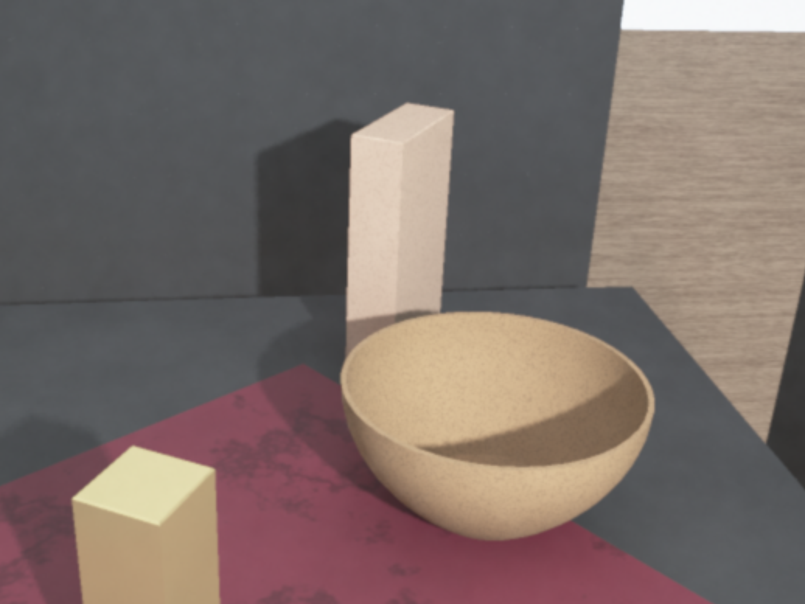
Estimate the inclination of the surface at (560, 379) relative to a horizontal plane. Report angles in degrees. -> 66°
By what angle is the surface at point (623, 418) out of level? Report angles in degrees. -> 69°
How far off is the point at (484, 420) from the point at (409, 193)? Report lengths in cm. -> 14.6 cm
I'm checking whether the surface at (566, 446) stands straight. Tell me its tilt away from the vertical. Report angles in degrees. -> 42°
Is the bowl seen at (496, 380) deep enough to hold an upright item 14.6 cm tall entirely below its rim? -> nope
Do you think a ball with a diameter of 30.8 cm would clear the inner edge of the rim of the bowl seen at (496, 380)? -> nope
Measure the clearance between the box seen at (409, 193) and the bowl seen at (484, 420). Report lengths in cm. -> 5.7 cm
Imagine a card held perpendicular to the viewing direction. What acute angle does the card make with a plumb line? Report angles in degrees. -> 26°
